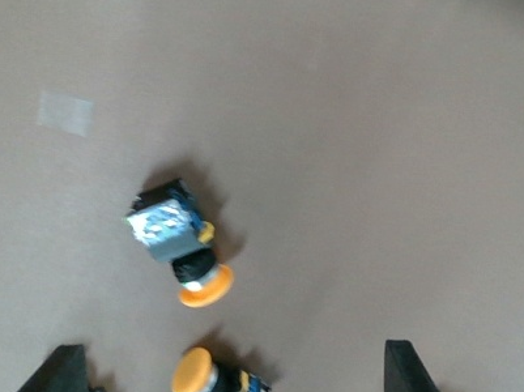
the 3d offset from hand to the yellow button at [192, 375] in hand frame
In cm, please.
left by 4.7 cm / down by 11.1 cm / forward by 19.5 cm
